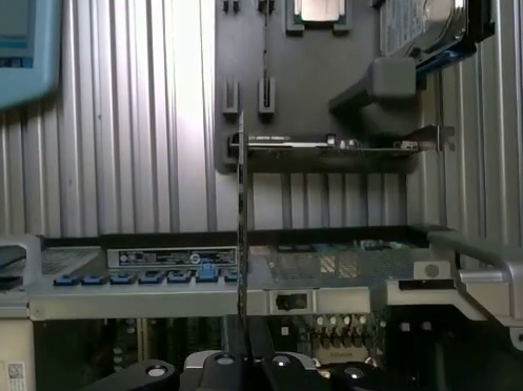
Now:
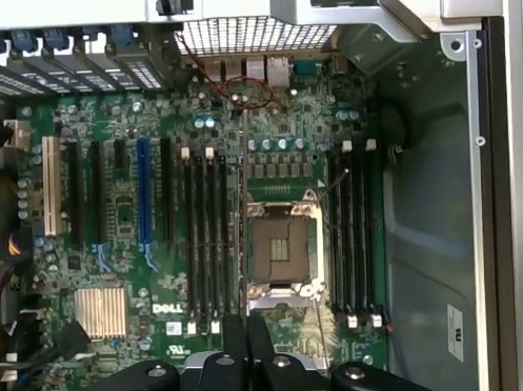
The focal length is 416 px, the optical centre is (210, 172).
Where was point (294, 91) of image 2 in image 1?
hidden
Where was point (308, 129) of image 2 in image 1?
hidden
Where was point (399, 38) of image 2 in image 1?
[471, 316]
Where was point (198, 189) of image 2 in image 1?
hidden
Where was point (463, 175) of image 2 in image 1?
out of view
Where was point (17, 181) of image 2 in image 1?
[112, 344]
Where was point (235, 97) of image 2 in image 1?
hidden
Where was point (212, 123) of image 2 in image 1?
hidden
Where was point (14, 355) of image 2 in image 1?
out of view
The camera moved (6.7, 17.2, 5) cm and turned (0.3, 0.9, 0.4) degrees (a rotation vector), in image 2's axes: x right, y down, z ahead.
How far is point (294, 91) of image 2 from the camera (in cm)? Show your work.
Same point in image 1: hidden, so can't triangulate
Depth: about 35.2 cm
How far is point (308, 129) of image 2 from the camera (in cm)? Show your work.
Same point in image 1: hidden, so can't triangulate
Depth: about 36.4 cm
